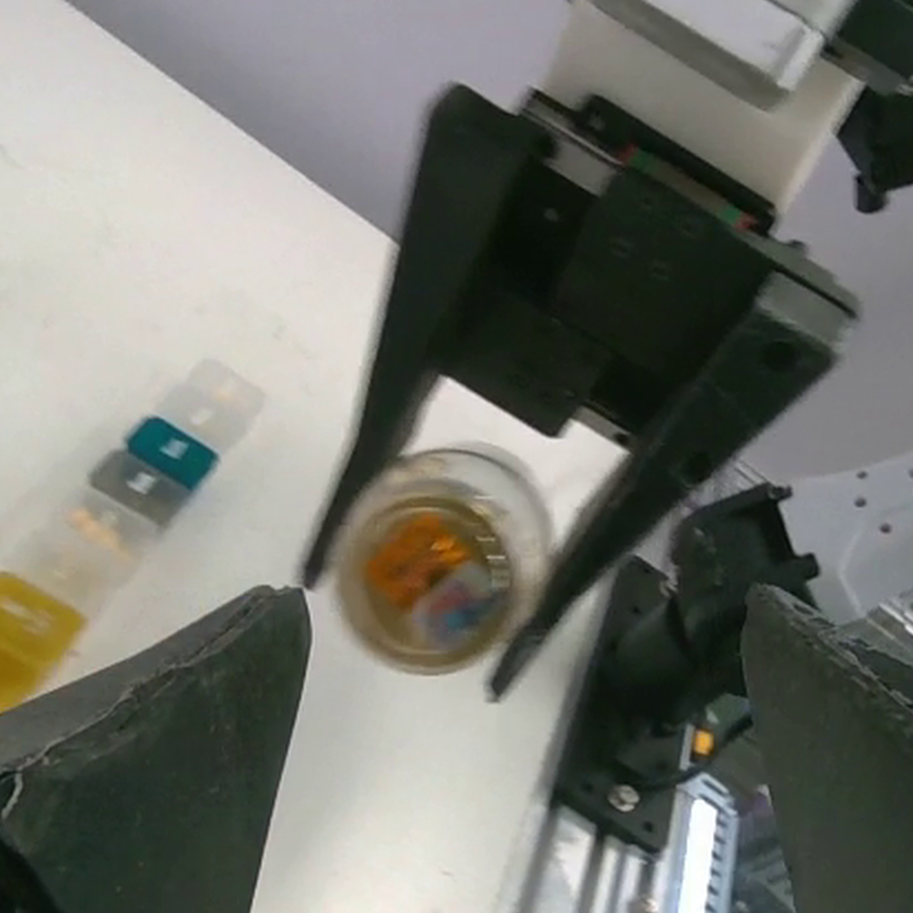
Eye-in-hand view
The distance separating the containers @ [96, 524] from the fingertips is 29.2 cm.
